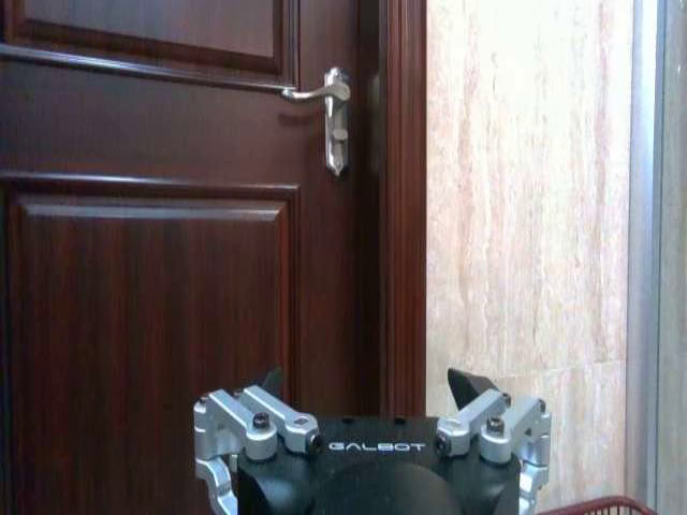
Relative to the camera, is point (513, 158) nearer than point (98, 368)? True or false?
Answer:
false
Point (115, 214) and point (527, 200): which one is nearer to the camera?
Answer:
point (115, 214)
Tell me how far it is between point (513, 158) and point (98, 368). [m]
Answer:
0.76m
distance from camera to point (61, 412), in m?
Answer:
0.54m
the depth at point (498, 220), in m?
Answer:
0.63m
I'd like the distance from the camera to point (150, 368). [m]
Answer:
0.58m
